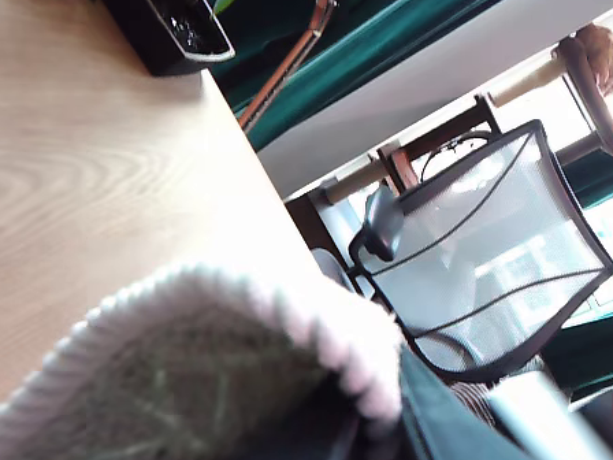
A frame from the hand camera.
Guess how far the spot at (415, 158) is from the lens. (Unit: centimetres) 201.8 centimetres
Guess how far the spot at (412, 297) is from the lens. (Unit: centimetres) 143.9 centimetres
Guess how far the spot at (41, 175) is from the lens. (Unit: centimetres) 41.6 centimetres
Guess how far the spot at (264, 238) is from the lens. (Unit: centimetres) 63.8 centimetres
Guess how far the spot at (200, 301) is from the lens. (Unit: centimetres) 9.9 centimetres
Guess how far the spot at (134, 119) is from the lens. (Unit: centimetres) 53.9 centimetres
